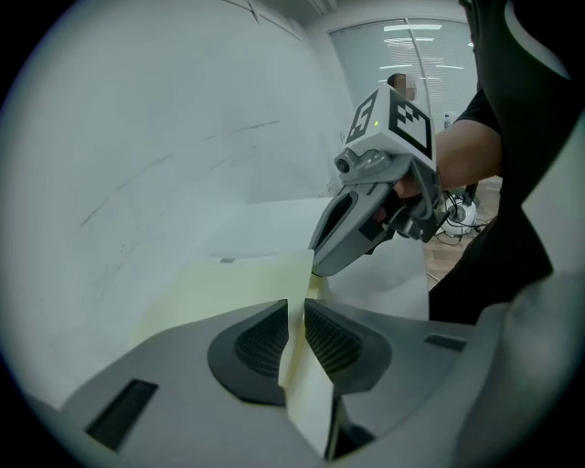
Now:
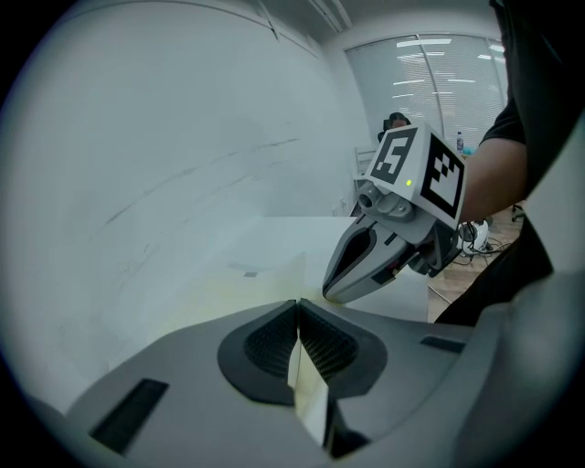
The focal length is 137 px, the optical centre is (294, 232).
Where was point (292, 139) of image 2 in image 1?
[273, 121]
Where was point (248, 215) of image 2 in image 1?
[228, 203]
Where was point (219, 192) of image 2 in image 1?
[195, 180]
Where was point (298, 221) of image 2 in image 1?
[281, 205]
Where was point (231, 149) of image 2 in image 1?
[206, 133]
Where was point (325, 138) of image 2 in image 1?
[308, 120]
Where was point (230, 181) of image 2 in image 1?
[207, 167]
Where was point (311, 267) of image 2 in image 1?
[295, 252]
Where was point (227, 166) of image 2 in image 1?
[202, 152]
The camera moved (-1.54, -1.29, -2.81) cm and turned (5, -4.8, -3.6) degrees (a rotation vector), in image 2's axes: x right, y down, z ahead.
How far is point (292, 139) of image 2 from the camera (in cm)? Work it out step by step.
Same point in image 1: (273, 121)
Lens distortion: too large to triangulate
Depth ≈ 78.7 cm
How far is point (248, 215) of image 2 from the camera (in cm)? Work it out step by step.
Same point in image 1: (228, 203)
Lens distortion: small
Without the rotation = (228, 203) rotated by (-5, 4.8, 3.6) degrees = (244, 213)
Disparity in x = 244 - 248 = -4 px, too small to triangulate
Depth ≈ 59.2 cm
